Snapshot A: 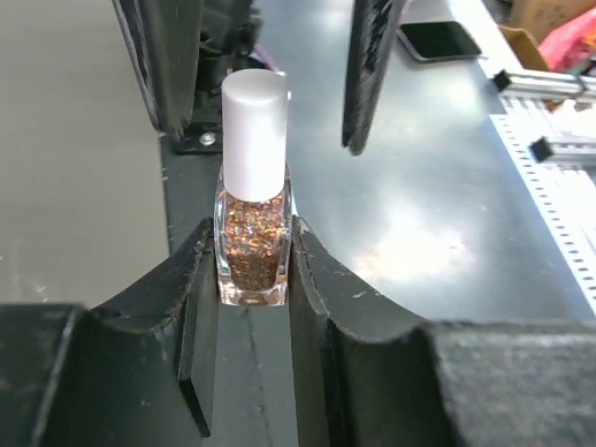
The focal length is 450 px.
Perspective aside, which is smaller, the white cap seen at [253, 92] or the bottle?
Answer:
The white cap.
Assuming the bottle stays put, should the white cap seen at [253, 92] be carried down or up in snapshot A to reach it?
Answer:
Down.
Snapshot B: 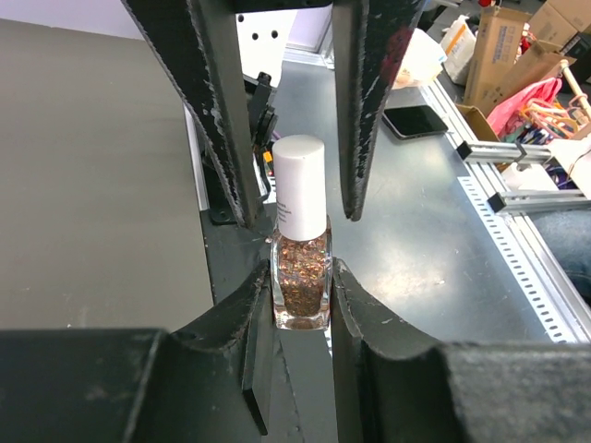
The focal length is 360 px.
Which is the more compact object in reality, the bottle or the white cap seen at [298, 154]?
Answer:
The white cap.
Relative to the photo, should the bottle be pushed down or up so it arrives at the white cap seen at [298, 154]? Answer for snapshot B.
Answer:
Up.
